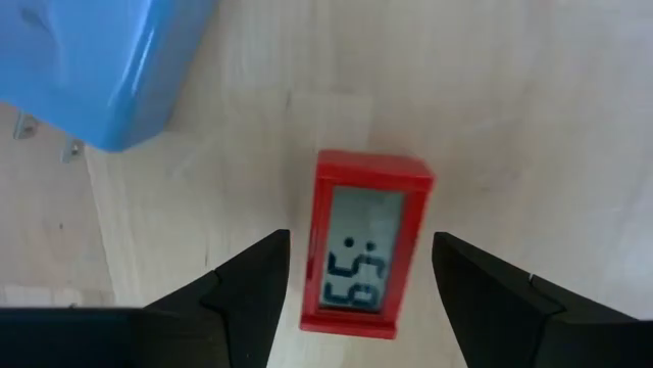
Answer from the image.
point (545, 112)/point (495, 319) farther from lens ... point (545, 112)
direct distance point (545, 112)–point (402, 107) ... 2 in
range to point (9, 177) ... 4 in
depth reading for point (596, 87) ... 4 in
